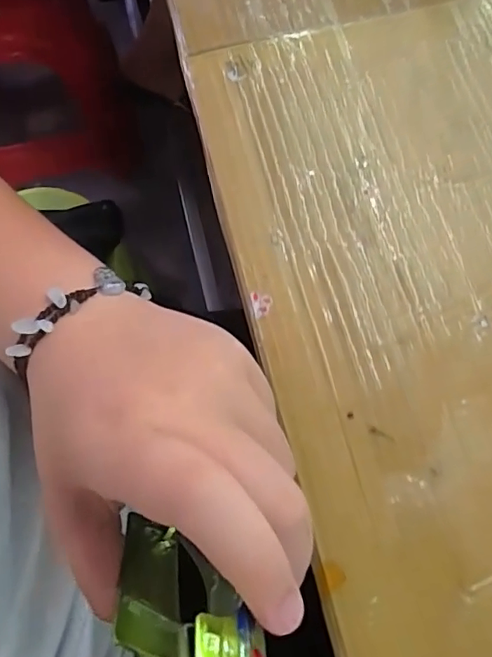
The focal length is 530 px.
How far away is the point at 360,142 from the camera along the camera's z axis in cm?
27.3

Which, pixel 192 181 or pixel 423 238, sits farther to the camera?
pixel 192 181

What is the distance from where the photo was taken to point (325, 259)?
0.256 meters

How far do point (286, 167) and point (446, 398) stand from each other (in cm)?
13.4

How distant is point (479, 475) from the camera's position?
23.6 centimetres

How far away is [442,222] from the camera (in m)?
0.264

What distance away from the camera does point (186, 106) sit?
945 millimetres

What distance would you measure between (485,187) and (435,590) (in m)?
0.186

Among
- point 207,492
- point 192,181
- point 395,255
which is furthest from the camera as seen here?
point 192,181

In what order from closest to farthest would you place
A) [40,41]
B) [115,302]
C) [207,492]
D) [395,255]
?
[207,492] < [115,302] < [395,255] < [40,41]

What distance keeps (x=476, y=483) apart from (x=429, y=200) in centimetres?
13.3

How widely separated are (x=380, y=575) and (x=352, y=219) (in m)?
0.157

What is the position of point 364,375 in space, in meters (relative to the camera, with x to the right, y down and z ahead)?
(0.052, 0.019, 0.242)

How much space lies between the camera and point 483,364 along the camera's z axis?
9.66 inches

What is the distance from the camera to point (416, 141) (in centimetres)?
27.4

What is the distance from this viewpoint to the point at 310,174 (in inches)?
10.47

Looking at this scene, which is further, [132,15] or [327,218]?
[132,15]

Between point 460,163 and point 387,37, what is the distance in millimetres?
87

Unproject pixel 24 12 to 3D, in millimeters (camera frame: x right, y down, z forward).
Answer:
(-329, -470, 723)

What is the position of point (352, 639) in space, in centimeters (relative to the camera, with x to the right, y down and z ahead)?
(4.1, 12.0, 22.4)

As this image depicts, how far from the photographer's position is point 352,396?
24.0 cm

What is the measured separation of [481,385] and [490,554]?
67mm

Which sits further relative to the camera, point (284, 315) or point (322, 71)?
point (322, 71)
